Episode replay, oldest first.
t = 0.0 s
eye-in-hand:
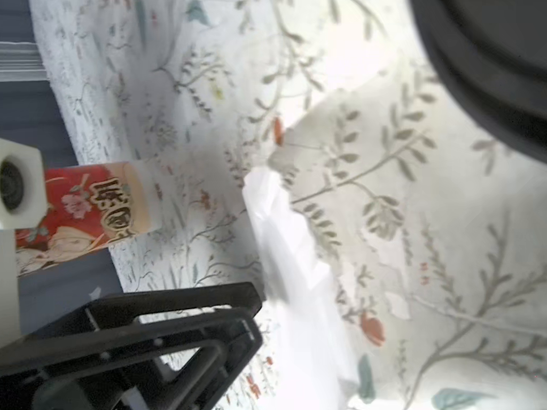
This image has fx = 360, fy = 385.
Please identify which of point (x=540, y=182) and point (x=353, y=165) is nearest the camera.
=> point (x=540, y=182)
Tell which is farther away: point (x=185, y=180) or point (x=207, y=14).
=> point (x=185, y=180)
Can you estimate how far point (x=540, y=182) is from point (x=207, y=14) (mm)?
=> 172 millimeters
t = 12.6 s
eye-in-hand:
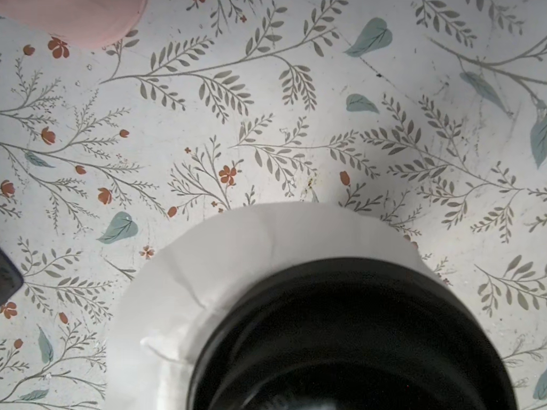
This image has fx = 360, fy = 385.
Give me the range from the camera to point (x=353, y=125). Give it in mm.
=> 253 millimeters
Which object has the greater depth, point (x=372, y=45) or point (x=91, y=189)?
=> point (x=91, y=189)
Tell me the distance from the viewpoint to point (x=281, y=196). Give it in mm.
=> 272 millimeters
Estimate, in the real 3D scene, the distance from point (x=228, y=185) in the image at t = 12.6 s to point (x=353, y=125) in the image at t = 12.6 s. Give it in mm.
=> 101 millimeters
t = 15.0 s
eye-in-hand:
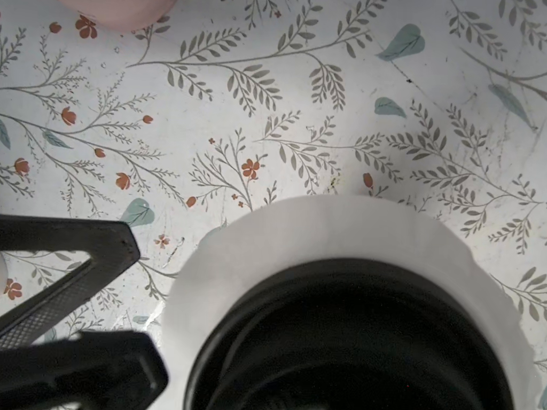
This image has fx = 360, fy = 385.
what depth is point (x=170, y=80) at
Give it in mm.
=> 284 millimeters
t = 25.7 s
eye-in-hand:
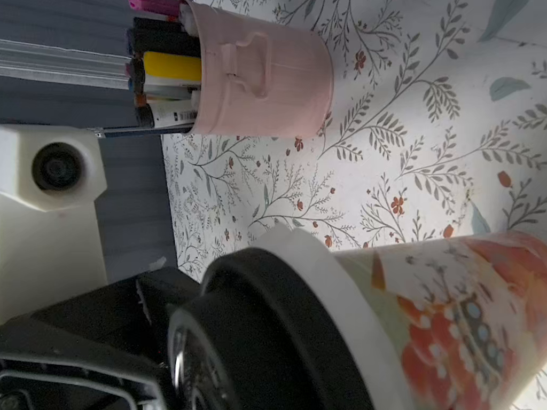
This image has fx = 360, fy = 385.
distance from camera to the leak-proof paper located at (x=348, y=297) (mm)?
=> 80 millimeters
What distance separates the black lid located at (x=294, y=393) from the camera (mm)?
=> 71 millimeters
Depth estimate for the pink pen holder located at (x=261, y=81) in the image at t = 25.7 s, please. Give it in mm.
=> 293 millimeters
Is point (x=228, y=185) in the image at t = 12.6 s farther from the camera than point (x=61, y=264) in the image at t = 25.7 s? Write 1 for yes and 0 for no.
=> 1
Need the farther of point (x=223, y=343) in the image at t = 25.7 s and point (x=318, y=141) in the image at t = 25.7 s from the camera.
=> point (x=318, y=141) in the image at t = 25.7 s
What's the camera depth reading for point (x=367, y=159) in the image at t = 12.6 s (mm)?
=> 252 millimeters
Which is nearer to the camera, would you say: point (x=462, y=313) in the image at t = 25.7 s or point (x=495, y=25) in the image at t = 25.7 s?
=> point (x=462, y=313) in the image at t = 25.7 s
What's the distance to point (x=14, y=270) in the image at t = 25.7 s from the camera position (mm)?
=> 172 millimeters
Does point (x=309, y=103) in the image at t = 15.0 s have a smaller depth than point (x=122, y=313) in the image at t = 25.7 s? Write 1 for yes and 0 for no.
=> 0
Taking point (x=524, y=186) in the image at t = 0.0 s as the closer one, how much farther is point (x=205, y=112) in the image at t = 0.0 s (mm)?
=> 149 millimeters
